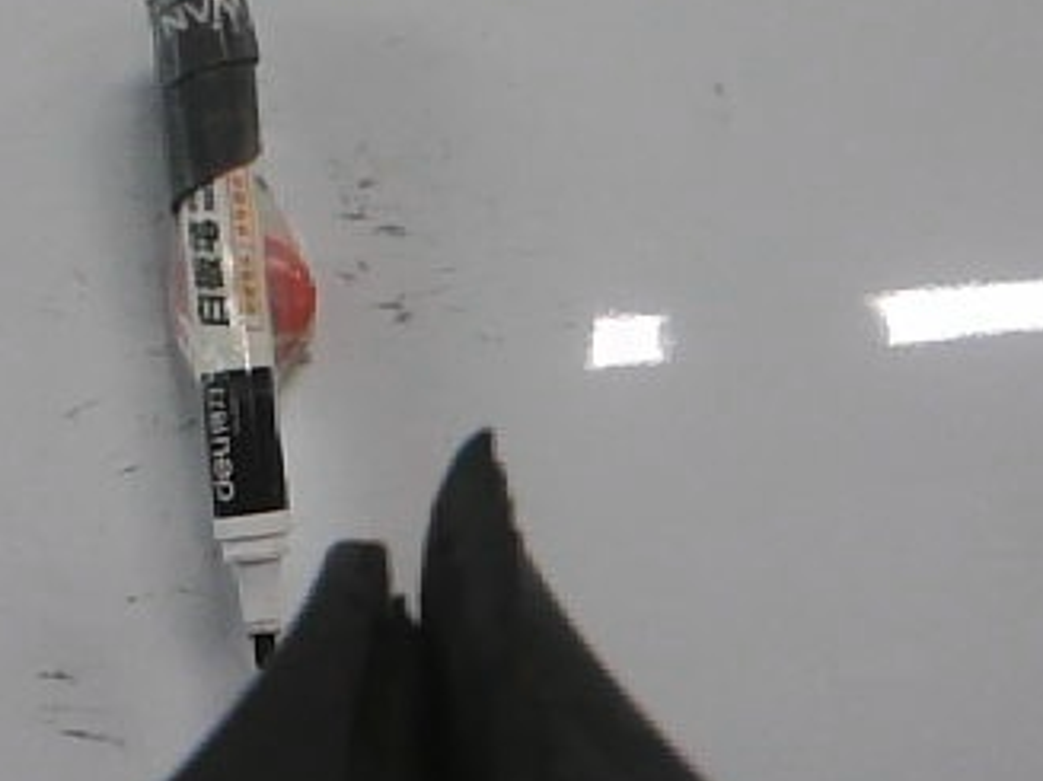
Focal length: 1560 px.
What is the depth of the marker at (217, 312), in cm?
32.2
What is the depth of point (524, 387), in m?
0.328
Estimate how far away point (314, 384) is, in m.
0.330
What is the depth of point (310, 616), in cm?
11.2
